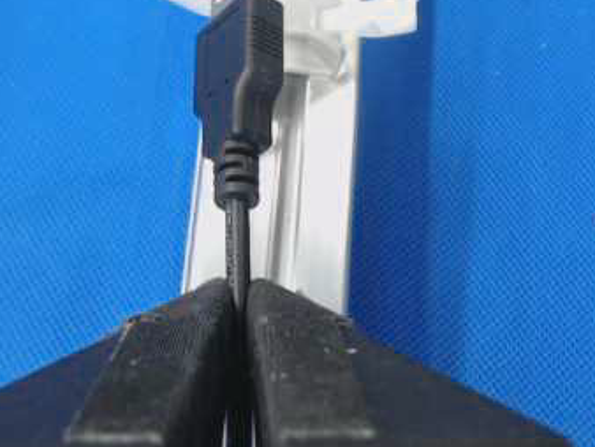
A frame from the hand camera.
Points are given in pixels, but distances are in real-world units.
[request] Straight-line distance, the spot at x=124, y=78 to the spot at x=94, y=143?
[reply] 18 mm.
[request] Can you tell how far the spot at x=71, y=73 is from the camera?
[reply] 250 mm.
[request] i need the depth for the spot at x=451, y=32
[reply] 273 mm.
